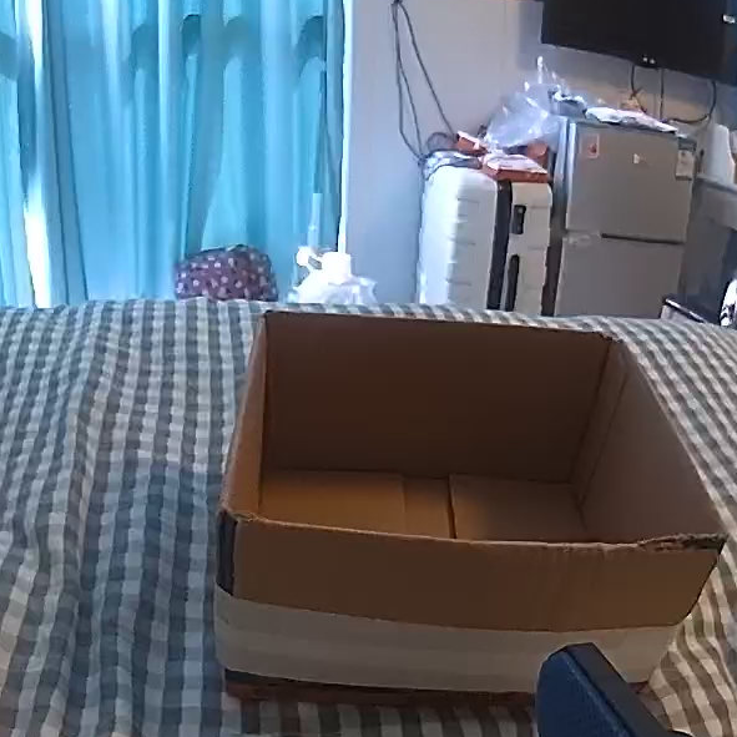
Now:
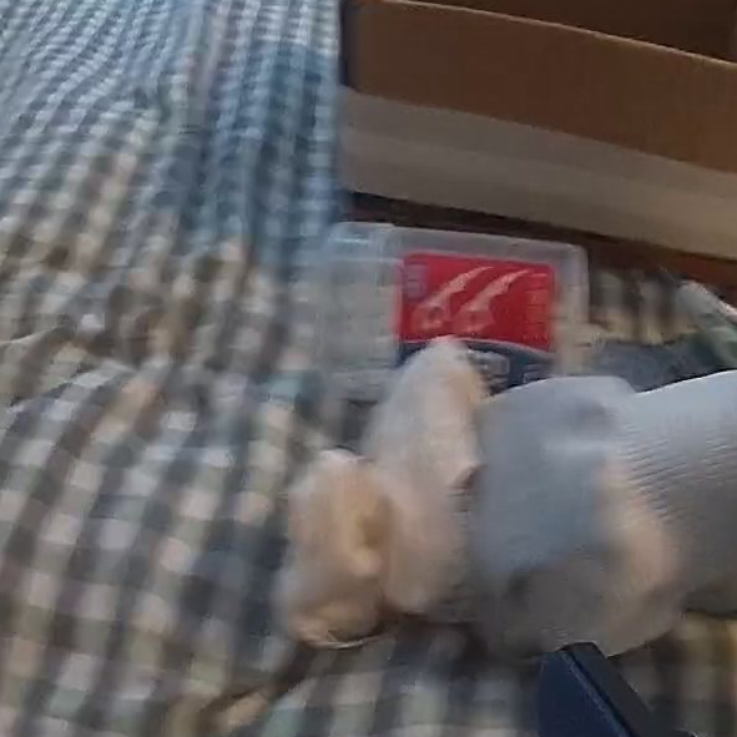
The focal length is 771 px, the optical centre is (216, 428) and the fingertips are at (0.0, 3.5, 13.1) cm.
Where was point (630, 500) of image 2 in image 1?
out of view
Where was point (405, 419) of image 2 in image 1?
out of view
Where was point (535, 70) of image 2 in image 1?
[403, 584]
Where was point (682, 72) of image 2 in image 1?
[545, 562]
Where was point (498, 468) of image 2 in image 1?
out of view
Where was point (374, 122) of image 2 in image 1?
[248, 621]
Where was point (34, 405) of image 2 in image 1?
out of view
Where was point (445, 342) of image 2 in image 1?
out of view
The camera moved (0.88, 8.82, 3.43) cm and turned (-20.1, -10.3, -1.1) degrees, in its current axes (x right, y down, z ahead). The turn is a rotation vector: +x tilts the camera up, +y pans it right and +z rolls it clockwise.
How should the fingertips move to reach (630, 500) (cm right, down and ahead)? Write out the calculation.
In image 1: out of view, so can't triangulate
Depth ≈ 14.3 cm
Right of the camera ≈ 8.6 cm
Down from the camera ≈ 1.5 cm
Offset = (right, down, depth) - fingertips = (8.6, 1.5, 14.3) - (0.0, 3.5, 13.1) = (8.6, -2.0, 1.2) cm
Between the fingers? no
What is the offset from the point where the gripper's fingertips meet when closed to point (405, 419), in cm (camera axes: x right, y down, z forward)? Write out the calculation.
In image 1: out of view, so can't triangulate
Depth ≈ 20.0 cm
Right of the camera = (x - centre x) × depth / focal length = (405 - 216) × 20.0 / 771 = 4.9 cm
Down from the camera = (y - centre y) × depth / focal length = (419 - 428) × 20.0 / 771 = -0.2 cm
Offset = (right, down, depth) - fingertips = (4.9, -0.2, 20.0) - (0.0, 3.5, 13.1) = (4.9, -3.7, 6.9) cm
Between the fingers? no
